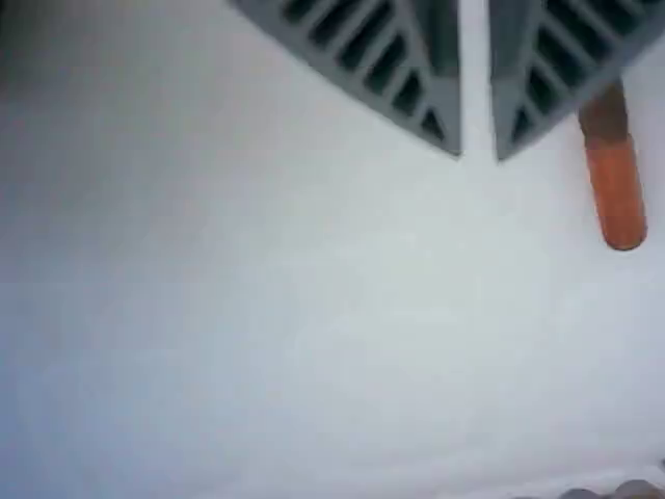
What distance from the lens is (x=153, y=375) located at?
18.4cm

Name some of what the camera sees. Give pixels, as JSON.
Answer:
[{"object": "orange bolt", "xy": [615, 177]}]

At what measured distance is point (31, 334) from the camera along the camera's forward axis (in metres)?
0.188

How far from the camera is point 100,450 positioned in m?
0.169

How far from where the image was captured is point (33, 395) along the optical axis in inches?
6.93

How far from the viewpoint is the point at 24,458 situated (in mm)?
165

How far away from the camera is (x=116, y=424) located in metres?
0.173

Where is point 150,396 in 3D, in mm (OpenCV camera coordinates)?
(-65, 58, 179)

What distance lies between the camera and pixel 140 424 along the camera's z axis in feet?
0.571

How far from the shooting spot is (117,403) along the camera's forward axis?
0.177 m

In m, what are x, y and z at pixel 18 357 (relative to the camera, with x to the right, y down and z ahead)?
(-0.117, 0.044, 0.183)
